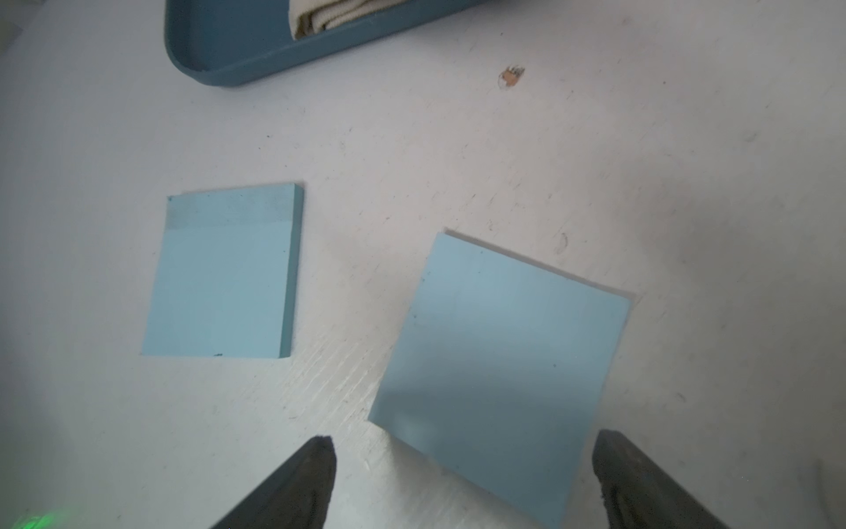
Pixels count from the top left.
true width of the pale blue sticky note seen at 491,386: 7.9 centimetres.
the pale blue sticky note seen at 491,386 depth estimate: 11.7 centimetres.
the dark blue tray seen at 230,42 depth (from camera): 17.5 centimetres.
